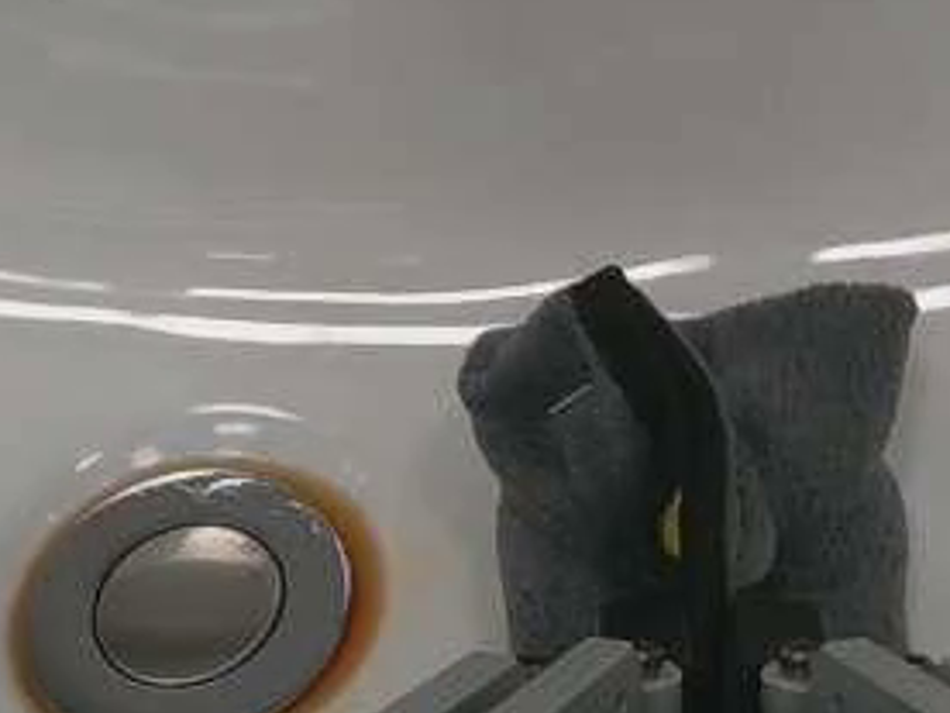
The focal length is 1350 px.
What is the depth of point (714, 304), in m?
0.274
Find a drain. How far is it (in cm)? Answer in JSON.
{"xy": [187, 611], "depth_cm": 25.0}
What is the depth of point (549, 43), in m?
0.255
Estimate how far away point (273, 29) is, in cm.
25.4
